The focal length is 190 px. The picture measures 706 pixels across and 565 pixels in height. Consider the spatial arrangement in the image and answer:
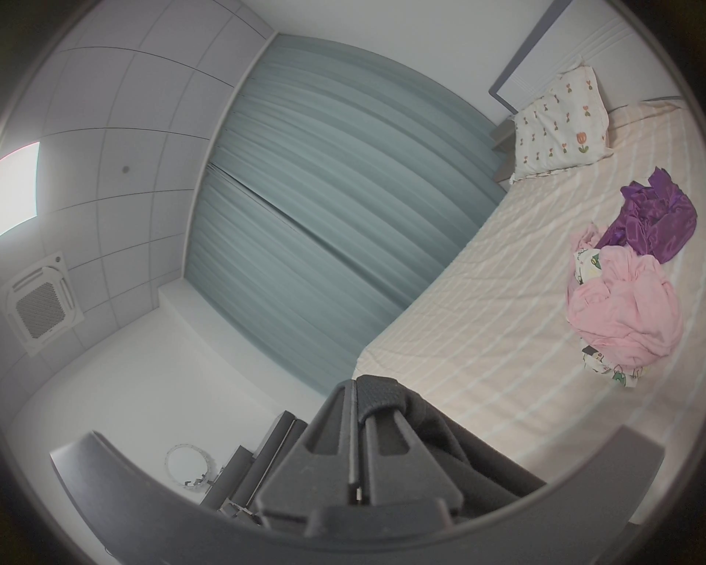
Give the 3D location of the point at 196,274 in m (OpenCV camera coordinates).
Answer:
(-2.185, -0.114, 2.202)

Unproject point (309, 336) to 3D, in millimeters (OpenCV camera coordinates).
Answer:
(-473, 579, 2018)

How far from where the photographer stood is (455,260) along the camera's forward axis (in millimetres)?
1053

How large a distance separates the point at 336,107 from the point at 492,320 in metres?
1.737

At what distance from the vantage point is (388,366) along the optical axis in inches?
37.29

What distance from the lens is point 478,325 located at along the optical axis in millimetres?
555

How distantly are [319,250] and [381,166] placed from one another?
0.850 meters

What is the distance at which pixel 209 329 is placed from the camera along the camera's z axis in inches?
82.03

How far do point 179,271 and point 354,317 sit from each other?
2.654 meters

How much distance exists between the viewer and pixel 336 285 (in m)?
1.714

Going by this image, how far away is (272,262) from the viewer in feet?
5.908

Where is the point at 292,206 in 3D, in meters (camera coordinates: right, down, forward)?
(-0.520, -0.663, 1.552)

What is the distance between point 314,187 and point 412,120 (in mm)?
928

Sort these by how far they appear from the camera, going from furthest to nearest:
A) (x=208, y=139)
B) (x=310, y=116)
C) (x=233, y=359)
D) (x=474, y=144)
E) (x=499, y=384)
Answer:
(x=233, y=359) → (x=208, y=139) → (x=310, y=116) → (x=474, y=144) → (x=499, y=384)

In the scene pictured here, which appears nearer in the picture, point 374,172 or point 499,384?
point 499,384

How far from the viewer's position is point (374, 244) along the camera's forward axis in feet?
4.904

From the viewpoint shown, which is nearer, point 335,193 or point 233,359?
point 335,193

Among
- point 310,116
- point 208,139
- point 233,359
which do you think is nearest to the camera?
point 310,116

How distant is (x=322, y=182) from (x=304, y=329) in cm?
145.8

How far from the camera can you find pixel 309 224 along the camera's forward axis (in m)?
1.572

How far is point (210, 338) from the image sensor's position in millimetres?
2012

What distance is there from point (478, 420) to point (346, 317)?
151.8cm

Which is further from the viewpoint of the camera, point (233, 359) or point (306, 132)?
point (233, 359)
